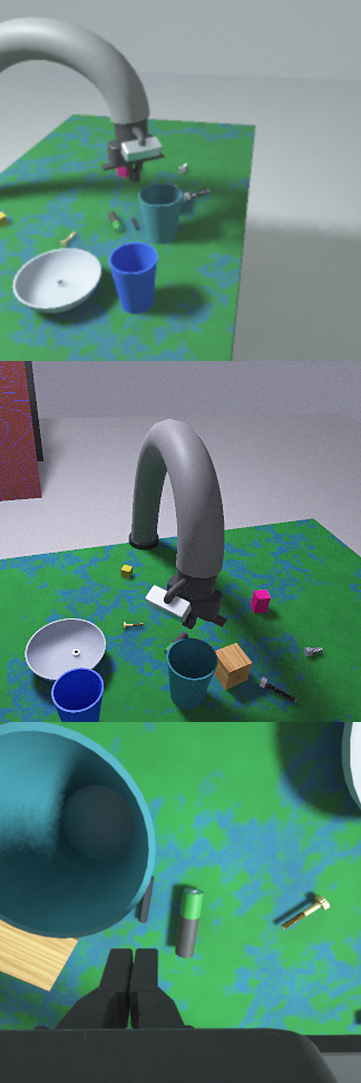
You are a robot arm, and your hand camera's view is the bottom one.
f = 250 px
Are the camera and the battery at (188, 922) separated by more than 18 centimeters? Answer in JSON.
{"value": true}

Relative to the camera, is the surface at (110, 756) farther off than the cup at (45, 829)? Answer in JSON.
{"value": false}

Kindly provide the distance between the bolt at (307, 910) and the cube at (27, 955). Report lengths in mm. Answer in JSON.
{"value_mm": 241}

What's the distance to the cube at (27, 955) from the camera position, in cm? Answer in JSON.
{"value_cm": 18.1}

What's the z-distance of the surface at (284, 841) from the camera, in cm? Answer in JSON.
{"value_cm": 22.4}

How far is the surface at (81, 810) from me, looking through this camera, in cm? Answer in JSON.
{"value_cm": 19.3}

